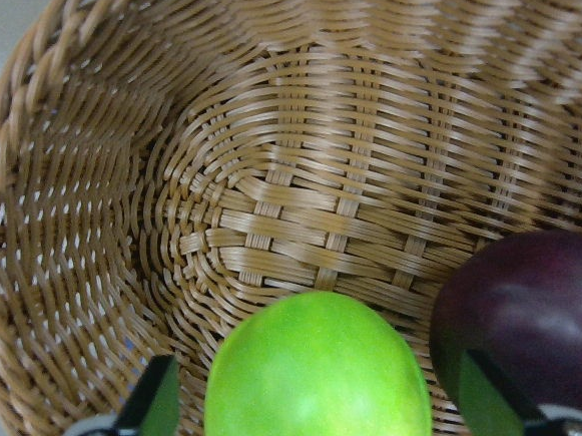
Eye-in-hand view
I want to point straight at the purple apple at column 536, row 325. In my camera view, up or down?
Up.

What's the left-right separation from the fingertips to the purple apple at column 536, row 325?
2.7 in right.

